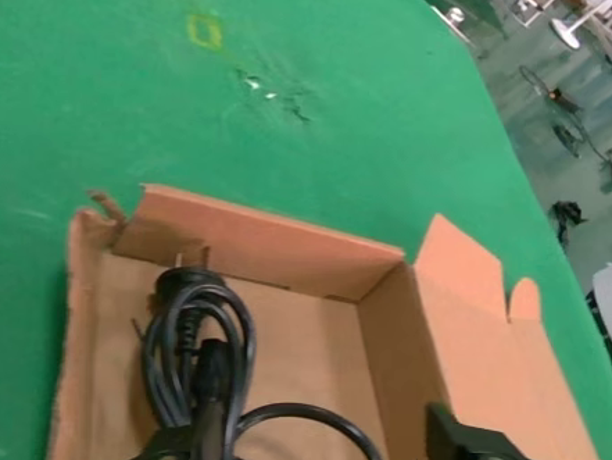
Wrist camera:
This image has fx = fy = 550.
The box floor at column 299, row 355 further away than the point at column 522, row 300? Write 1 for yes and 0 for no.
0
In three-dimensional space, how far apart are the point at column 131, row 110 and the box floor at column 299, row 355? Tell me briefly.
Roughly 0.192 meters.
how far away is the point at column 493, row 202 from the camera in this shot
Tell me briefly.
Its depth is about 0.585 meters.
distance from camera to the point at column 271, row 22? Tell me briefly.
Its depth is about 0.517 meters.
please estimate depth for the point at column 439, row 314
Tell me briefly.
The depth is 0.355 meters.
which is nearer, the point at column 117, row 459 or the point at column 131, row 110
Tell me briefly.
Should be the point at column 117, row 459.
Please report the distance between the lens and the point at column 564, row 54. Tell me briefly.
The camera is 4.448 meters from the point at column 564, row 54.
